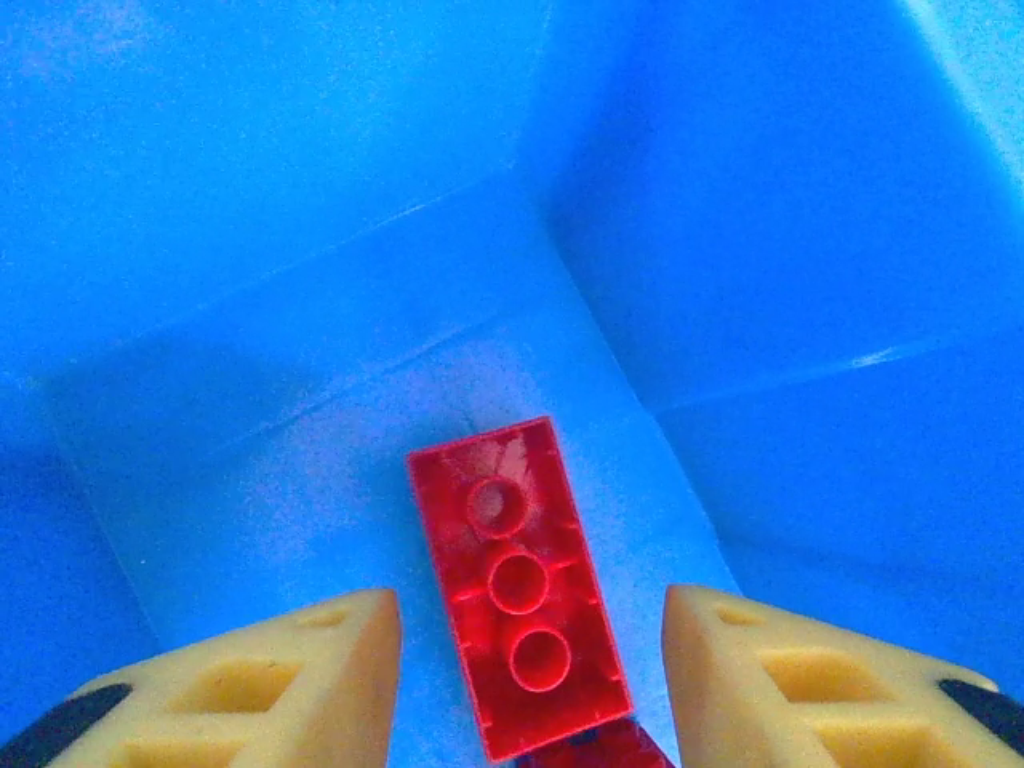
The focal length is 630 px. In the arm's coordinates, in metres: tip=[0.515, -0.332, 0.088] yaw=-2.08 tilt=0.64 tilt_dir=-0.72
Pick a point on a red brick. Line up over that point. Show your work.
Red brick: pixel (520, 584)
Where the gripper would land: (502, 589)
Error right in the image: about 0.004 m
Error up in the image: about 0.000 m
Image right, in the arm's axes = (cos(yaw), sin(yaw)) = (cos(-2.08), sin(-2.08)) = (-0.487, -0.873)
Image up, in the arm's axes = (-sin(yaw), cos(yaw)) = (0.873, -0.487)
Move = error right * image right + error up * image up = 0.004 * (-0.487, -0.873) + 0.000 * (0.873, -0.487) = (-0.002, -0.003) m
Goal = tip + move = (0.515, -0.332) + (-0.002, -0.003) = (0.513, -0.335) m
Length of the move = sqrt((-0.002)^2 + (-0.003)^2) = 0.004 m
Lined up before the move (within 0.02 m)? 0.004 < 0.02, so yes
